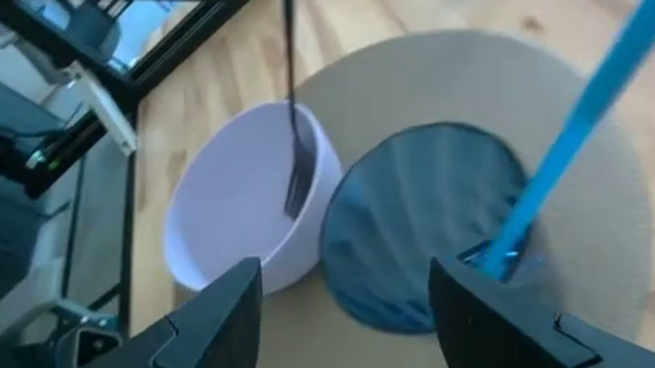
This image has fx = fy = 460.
If a person described the blue handle @ (579, 126) as being to the left of the thin utensil @ (304, 154) here, did they make an error?
Yes.

One statement says the blue handle @ (579, 126) is right of the image centre; another says it is left. Which should be rejected, the first or the second?
The second.

Is `depth(the blue handle @ (579, 126)) - depth(the thin utensil @ (304, 154))` positive or negative?
Negative.

